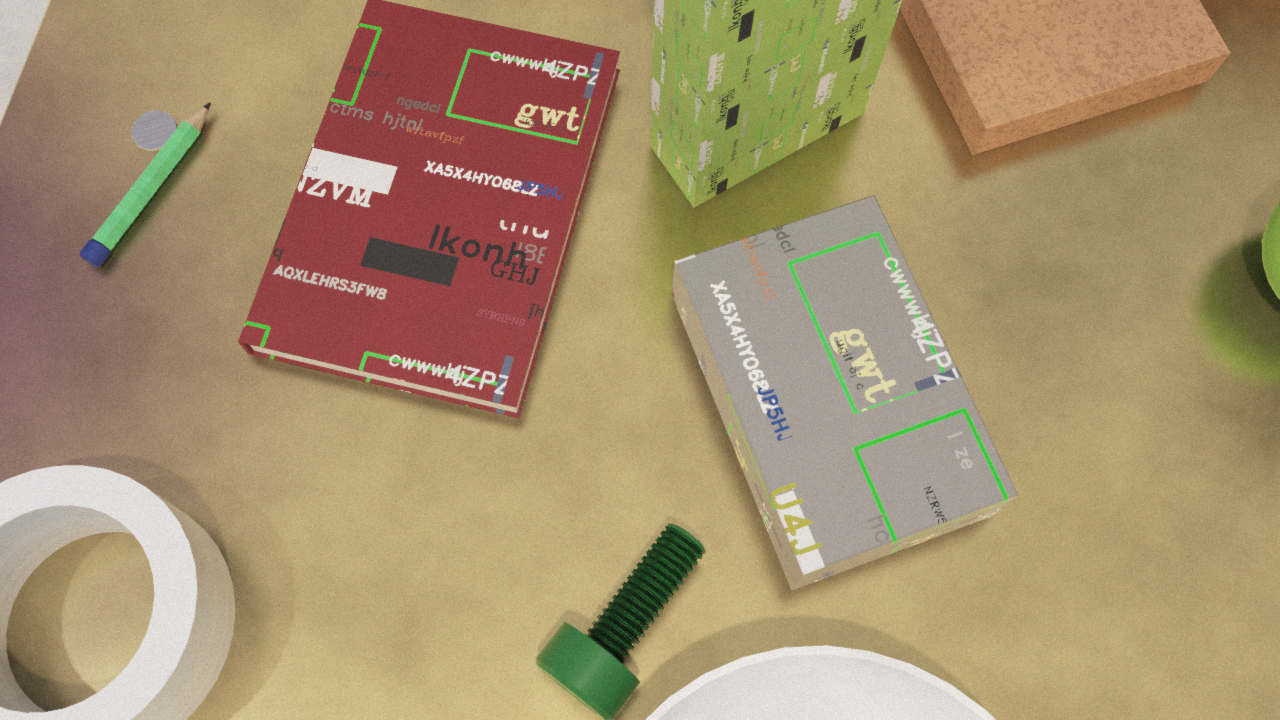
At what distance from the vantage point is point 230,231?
22.21 inches

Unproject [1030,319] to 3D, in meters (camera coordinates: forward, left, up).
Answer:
(0.553, -0.173, 0.018)

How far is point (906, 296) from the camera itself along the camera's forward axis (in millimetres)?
515

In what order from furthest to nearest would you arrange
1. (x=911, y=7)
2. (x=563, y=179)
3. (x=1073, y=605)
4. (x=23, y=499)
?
(x=911, y=7)
(x=563, y=179)
(x=1073, y=605)
(x=23, y=499)

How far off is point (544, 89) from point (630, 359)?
13.3 centimetres

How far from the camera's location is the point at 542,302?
0.536 meters

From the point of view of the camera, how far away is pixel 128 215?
55.7 cm

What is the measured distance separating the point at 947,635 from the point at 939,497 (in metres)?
0.062

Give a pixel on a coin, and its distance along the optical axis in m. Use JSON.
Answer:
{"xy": [153, 130], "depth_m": 0.579}

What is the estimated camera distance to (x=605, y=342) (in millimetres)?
547

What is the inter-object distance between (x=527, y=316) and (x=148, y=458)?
171 millimetres

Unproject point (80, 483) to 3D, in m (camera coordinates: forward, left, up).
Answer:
(0.474, 0.213, -0.047)

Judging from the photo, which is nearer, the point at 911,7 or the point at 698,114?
the point at 698,114

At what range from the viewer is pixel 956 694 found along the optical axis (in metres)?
0.439

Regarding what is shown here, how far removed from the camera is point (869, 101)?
0.590 m

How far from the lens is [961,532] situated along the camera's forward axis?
52.0 cm

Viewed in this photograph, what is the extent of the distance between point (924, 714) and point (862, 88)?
0.273m

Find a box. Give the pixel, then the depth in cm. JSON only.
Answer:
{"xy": [837, 391], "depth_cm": 50.0}

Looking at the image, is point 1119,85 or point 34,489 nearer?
point 34,489
